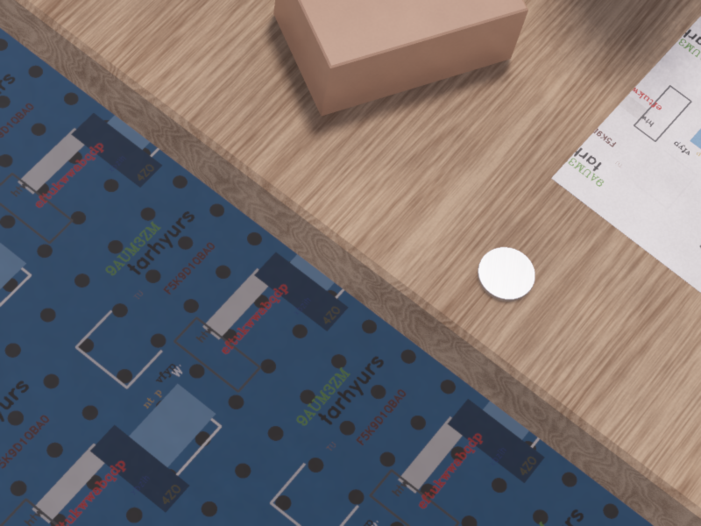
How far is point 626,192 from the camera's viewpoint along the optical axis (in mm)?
575

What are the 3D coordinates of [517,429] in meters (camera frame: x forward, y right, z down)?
(1.386, 0.135, 0.134)

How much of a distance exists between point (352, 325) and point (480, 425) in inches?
5.23

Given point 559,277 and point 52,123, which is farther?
point 52,123

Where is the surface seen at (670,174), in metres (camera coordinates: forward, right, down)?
(0.580, 0.108, -0.030)

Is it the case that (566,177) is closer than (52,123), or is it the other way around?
(566,177)

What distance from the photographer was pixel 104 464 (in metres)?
1.334

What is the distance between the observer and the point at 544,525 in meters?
1.353

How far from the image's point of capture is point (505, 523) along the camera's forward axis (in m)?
1.350

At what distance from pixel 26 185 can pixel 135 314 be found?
5.85 inches

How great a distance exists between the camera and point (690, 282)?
1.845 feet

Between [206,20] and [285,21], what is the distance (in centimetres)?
2.8

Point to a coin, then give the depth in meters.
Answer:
(506, 274), 0.554 meters

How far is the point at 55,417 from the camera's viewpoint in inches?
52.98

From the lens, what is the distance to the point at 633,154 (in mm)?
582

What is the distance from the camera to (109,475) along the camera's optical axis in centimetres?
133.0

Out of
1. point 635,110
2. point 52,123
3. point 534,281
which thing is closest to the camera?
point 534,281

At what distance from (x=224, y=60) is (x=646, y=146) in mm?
146
